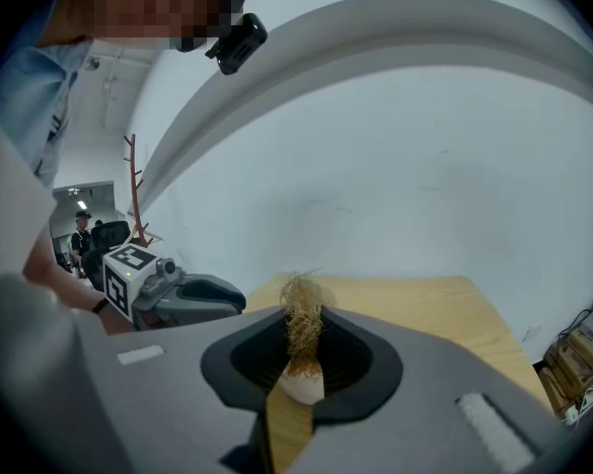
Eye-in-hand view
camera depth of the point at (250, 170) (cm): 52
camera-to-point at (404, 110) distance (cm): 26
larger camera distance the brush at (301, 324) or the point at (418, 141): point at (418, 141)
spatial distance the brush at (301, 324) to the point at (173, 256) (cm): 145
